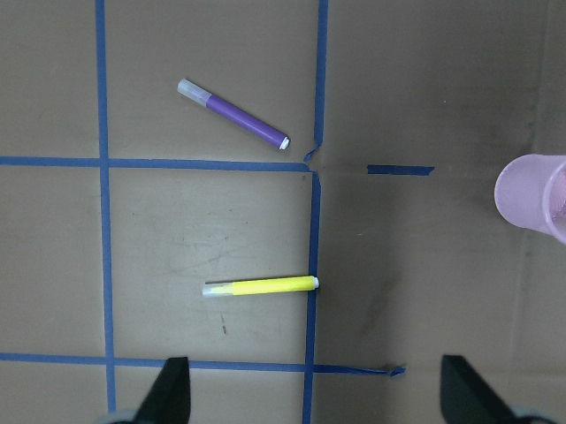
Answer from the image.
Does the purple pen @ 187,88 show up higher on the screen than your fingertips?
yes
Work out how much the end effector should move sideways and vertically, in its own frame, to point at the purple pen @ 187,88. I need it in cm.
left 11.8 cm, up 16.3 cm
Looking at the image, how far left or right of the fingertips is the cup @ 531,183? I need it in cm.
right 22.0 cm
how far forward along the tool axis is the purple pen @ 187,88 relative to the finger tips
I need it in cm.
30.2 cm
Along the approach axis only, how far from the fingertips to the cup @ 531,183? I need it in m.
0.231 m
